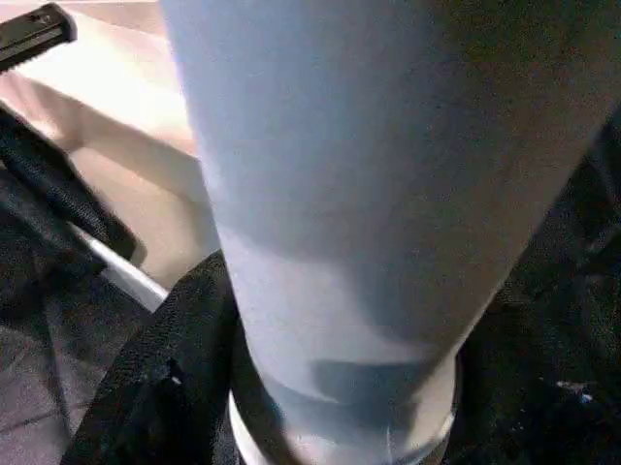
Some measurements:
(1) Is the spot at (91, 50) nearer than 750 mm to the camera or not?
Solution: Yes.
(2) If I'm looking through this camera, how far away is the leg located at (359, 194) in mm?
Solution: 44 mm.
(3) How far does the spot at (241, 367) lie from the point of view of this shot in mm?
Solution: 87 mm.
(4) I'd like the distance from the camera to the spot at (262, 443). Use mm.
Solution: 85 mm.
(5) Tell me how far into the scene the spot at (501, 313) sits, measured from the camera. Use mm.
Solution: 78 mm.
